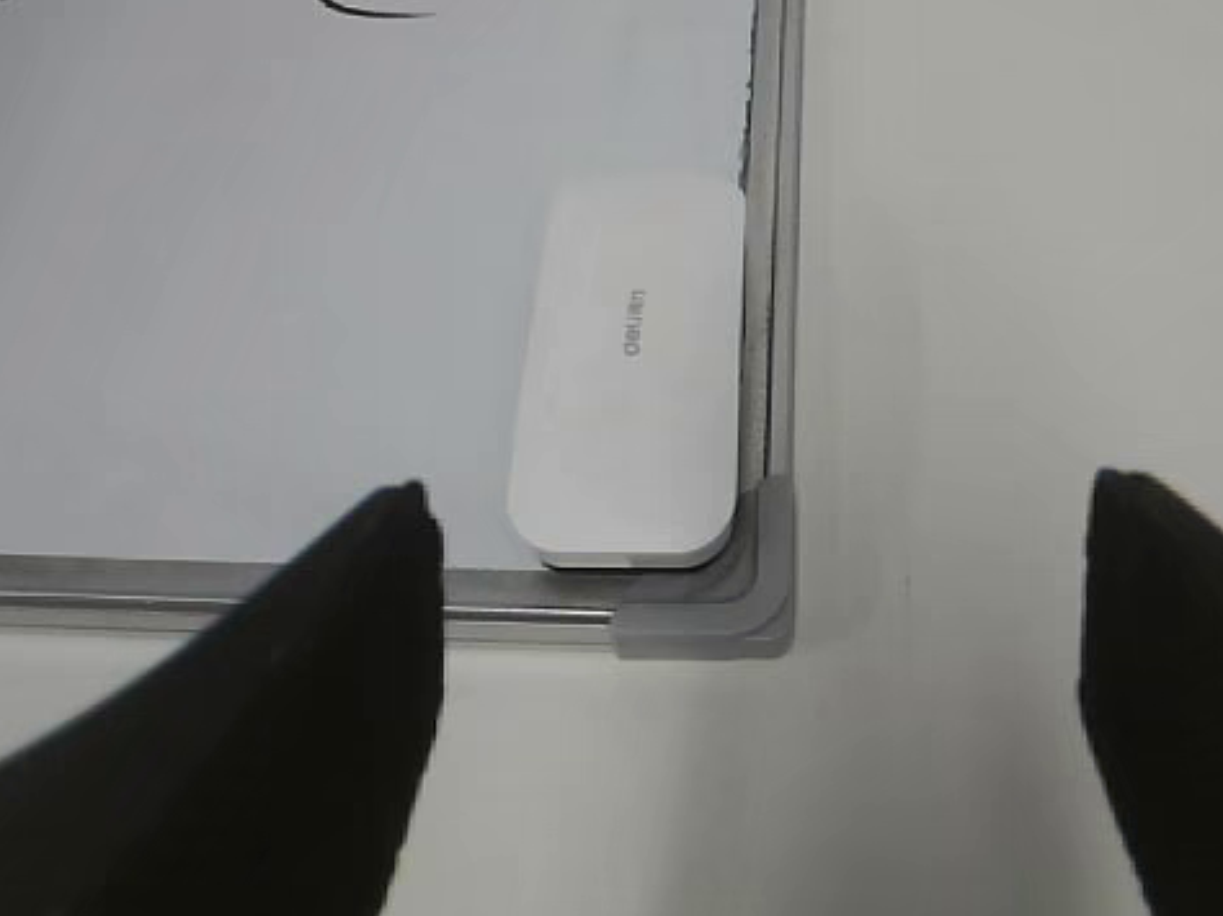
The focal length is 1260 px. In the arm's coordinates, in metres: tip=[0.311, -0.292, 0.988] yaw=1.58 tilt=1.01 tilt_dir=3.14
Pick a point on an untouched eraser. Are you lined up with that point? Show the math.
Untouched eraser: at (625, 424)
Where the gripper would land, going straight down: (733, 904)
Error right in the image ~ -0.029 m
Error up in the image ~ 0.113 m
Image right, in the arm's axes = (cos(yaw), sin(yaw)) = (cos(1.58), sin(1.58)) = (-0.009, 1.000)
Image up, in the arm's axes = (-sin(yaw), cos(yaw)) = (-1.000, -0.009)
Move = error right * image right + error up * image up = -0.029 * (-0.009, 1.000) + 0.113 * (-1.000, -0.009) = (-0.113, -0.030) m
Target = tip + move = (0.311, -0.292) + (-0.113, -0.030) = (0.198, -0.322) m
Distance to move = sqrt((-0.113)**2 + (-0.030)**2) = 0.117 m
Lined up (within 0.02 m)? 0.117 >= 0.02, so no
